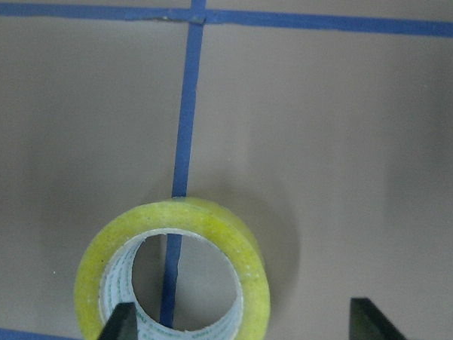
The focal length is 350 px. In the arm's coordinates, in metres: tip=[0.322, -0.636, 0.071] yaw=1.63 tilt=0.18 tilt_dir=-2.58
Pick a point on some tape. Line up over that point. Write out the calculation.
Tape: pixel (232, 339)
Where the gripper would land: (242, 291)
Gap right in the image ~ -0.006 m
Gap up in the image ~ -0.026 m
Image right, in the arm's axes = (cos(yaw), sin(yaw)) = (cos(1.63), sin(1.63)) = (-0.059, 0.998)
Image up, in the arm's axes = (-sin(yaw), cos(yaw)) = (-0.998, -0.059)
Move = gap right * image right + gap up * image up = -0.006 * (-0.059, 0.998) + (-0.026) * (-0.998, -0.059) = (0.026, -0.004) m
Goal = tip + move = (0.322, -0.636) + (0.026, -0.004) = (0.348, -0.640) m
Distance to move = sqrt(0.026**2 + (-0.004)**2) = 0.026 m
Lined up already (within 0.02 m)? 0.026 >= 0.02, so no
